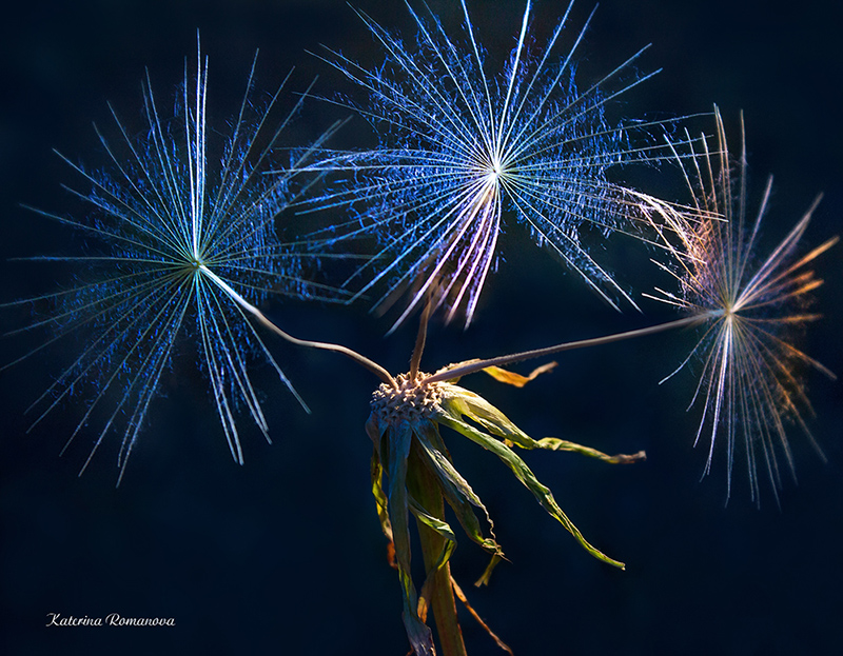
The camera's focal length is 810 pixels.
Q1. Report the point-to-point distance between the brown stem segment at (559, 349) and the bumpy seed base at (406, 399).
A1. approx. 1.8 cm

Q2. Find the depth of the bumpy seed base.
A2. approx. 9.1 cm

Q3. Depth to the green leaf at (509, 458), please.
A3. approx. 9.1 cm

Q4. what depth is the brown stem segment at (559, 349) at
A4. approx. 8.6 cm

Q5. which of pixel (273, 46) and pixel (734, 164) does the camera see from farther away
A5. pixel (273, 46)

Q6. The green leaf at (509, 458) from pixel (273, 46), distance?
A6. approx. 7.3 cm

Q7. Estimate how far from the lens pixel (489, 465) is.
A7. approx. 13.1 cm

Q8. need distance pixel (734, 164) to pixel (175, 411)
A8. approx. 9.1 cm

